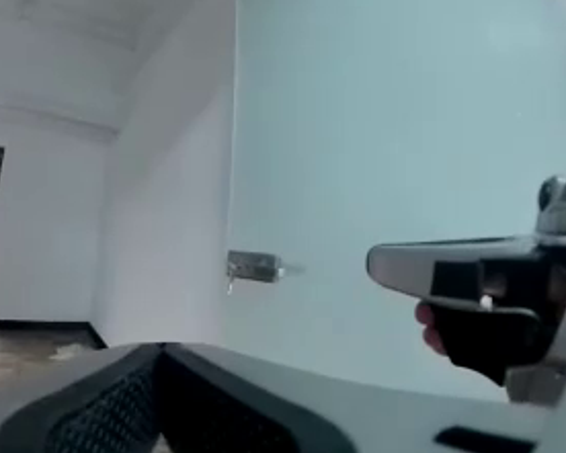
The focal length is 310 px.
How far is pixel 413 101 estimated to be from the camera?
2.185ft

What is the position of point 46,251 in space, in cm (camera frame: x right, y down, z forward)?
(-219.3, 30.4, 235.2)

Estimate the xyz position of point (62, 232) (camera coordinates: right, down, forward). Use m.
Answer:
(-2.073, 0.112, 2.454)

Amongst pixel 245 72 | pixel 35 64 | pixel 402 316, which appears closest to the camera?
pixel 402 316

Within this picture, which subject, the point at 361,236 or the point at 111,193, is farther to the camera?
the point at 111,193

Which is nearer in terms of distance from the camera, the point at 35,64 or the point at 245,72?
the point at 245,72

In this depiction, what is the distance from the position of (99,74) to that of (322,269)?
9.779ft

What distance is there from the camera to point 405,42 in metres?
0.67

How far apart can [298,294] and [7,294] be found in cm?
287.3

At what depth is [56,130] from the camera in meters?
2.32

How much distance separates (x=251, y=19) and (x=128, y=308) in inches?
77.83

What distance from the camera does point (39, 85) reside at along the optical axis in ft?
6.69

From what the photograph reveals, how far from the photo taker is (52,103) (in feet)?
6.86

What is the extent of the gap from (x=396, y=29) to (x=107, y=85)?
2.88 meters

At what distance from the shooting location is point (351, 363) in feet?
2.34

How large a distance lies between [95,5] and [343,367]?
3.36 meters

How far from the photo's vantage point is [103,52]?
2468 millimetres

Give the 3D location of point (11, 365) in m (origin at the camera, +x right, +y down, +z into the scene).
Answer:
(-1.826, 1.123, 1.574)

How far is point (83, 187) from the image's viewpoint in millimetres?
2569

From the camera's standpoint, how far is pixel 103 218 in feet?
8.69

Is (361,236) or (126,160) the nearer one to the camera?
(361,236)

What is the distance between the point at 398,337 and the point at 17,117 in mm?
3144

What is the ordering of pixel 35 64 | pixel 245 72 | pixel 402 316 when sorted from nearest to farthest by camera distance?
pixel 402 316 → pixel 245 72 → pixel 35 64
